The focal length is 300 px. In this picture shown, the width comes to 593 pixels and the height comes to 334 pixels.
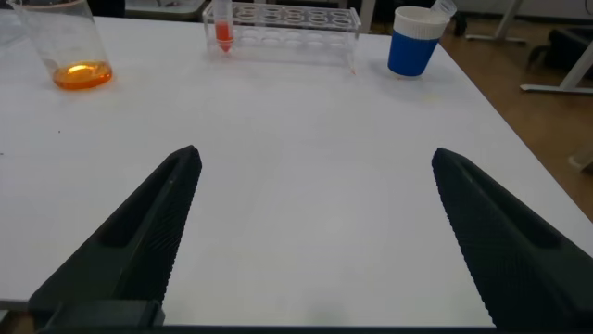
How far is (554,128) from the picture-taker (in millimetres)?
1732

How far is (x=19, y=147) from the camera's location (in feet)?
1.070

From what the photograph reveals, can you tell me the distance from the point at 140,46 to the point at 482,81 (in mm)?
2303

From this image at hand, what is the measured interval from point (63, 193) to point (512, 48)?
335.1cm

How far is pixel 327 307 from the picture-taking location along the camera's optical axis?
0.226m

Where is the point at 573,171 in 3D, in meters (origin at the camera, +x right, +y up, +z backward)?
(1.373, -0.004, -1.463)

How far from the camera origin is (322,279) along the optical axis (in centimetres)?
24.1

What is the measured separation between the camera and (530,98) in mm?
1977

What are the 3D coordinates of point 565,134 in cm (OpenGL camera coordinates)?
(154.5, 20.1, -169.1)

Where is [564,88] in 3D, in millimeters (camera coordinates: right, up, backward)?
(1822, 550, -2002)

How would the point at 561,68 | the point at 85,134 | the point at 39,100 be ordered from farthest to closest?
the point at 561,68
the point at 39,100
the point at 85,134

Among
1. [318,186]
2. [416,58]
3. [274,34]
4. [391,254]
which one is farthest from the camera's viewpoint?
[274,34]

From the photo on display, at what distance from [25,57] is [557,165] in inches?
79.66

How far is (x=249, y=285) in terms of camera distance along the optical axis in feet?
0.768

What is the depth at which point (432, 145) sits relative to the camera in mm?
374

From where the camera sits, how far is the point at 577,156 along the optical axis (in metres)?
1.483

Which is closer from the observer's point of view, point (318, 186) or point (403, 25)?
point (318, 186)

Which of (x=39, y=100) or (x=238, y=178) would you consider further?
(x=39, y=100)

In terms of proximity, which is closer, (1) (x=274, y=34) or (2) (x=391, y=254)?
(2) (x=391, y=254)

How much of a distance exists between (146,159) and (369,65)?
390 mm

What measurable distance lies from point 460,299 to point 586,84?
287.5cm

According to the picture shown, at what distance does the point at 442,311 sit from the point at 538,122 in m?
2.075

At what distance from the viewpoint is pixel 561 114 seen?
185.0 centimetres
